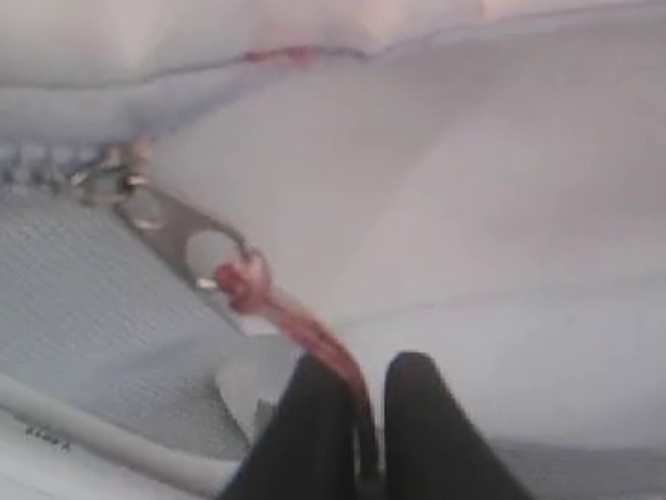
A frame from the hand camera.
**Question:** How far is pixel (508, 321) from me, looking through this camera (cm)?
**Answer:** It's about 23.7 centimetres away.

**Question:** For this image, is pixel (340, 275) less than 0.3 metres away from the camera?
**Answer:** yes

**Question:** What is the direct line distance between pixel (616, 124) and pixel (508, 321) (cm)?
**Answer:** About 5.6 centimetres, straight-line.

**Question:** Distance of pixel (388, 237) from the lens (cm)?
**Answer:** Its depth is about 22.3 centimetres.

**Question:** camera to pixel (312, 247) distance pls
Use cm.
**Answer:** About 22.2 centimetres.

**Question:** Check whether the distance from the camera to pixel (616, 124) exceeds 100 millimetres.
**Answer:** yes

